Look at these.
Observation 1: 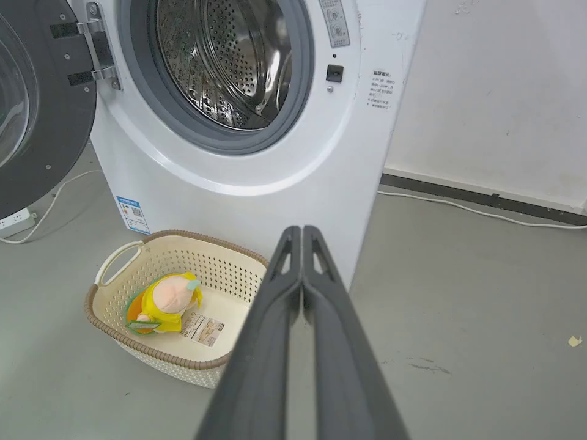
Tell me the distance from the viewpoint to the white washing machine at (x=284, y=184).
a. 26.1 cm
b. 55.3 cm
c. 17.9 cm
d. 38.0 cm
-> b
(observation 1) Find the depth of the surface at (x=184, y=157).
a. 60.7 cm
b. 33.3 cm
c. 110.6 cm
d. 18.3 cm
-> a
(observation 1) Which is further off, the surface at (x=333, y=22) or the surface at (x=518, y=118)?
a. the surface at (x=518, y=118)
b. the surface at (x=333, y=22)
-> a
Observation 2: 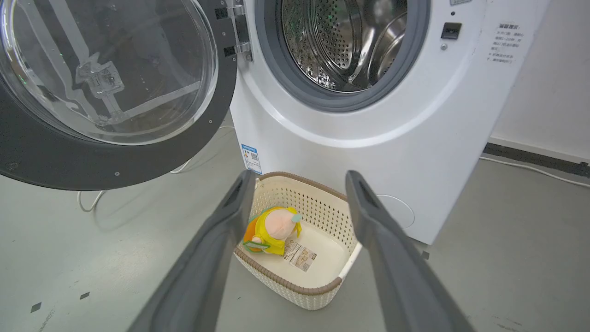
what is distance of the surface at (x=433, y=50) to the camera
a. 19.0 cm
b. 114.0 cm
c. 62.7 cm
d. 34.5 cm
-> d
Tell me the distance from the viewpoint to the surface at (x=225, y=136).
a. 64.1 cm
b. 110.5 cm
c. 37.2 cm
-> b
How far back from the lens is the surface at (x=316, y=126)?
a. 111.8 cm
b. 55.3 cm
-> b
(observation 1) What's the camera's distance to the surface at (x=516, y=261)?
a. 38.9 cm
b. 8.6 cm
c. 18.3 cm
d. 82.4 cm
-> d
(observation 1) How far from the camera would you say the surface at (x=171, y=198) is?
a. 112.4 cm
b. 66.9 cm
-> b
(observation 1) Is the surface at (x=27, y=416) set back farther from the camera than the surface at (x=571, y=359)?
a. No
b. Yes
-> a
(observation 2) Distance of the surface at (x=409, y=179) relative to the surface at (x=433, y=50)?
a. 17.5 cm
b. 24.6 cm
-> b
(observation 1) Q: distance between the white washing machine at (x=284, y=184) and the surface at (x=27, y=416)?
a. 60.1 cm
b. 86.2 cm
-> a
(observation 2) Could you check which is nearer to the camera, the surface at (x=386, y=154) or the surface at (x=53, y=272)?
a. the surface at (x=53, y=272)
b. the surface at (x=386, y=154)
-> b
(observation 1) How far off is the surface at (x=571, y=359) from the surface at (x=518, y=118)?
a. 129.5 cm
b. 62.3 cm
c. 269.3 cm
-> b
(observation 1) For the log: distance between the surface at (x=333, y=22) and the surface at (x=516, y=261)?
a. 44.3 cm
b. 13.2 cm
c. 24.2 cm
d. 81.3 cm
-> d
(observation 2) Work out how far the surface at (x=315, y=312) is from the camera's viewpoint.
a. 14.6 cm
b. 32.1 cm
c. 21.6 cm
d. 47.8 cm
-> d
